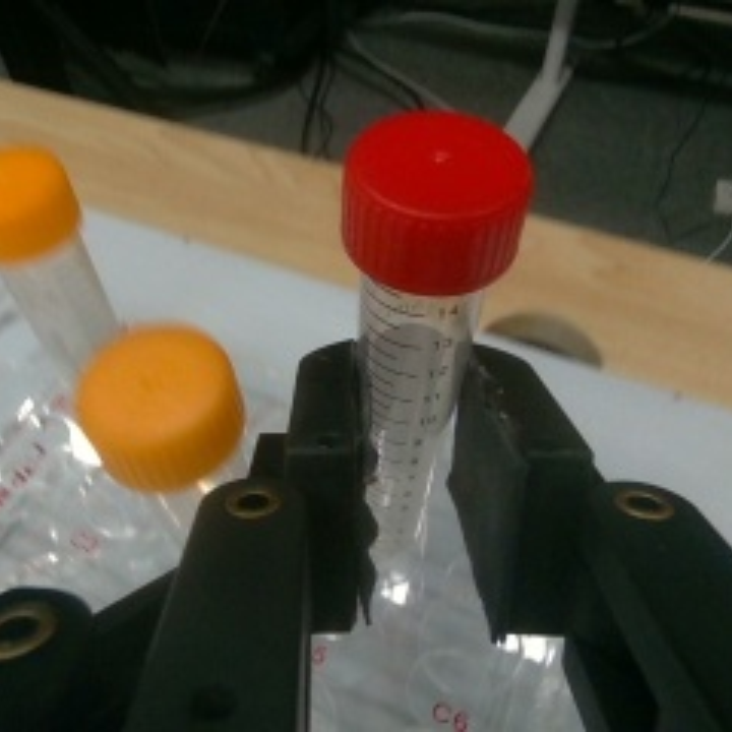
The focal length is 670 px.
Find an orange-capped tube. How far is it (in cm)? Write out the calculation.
Position in the image: (157, 391)
Endpoints: (111, 474), (227, 357)
Apparent size = sqrt((227 - 111)^2 + (474 - 357)^2) = 165 px
Actual size: about 2.1 cm
Depth = focal length * actual size / apparent size = 670 * 2.1 / 165 = 8.5 cm
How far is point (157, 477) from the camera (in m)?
0.085
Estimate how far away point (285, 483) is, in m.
0.073
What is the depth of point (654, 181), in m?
1.308
